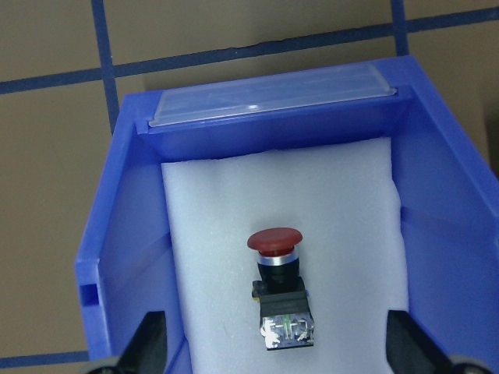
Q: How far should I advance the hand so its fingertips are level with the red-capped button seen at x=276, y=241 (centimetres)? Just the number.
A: 7.9
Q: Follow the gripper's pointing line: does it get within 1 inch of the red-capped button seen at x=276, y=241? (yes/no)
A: yes
